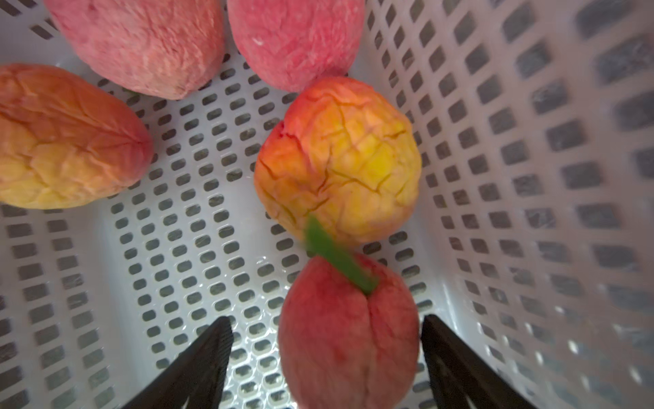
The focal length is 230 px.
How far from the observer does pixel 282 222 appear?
0.294 ft

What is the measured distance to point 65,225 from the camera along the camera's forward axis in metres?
0.135

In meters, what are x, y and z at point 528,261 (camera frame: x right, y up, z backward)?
(0.073, -0.020, -0.081)

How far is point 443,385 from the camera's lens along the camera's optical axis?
7.9cm

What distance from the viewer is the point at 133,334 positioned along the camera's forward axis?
0.468ft

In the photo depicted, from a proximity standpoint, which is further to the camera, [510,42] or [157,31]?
[157,31]

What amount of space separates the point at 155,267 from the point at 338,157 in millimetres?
142

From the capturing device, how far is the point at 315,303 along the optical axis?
85 millimetres

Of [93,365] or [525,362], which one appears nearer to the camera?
[525,362]

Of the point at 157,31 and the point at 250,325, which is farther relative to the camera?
the point at 250,325

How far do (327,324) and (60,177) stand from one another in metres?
0.125

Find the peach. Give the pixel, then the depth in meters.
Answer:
[348, 333], 0.077 meters

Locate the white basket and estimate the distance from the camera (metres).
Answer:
[531,177], 0.071 metres

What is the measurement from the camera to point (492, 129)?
78 millimetres

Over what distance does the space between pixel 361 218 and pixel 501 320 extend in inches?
3.29

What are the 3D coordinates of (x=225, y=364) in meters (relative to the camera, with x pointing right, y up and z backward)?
(-0.038, -0.060, -0.090)

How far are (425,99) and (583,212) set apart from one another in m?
0.064

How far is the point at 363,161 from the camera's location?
0.075 meters

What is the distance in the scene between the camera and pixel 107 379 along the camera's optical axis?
12.9 centimetres
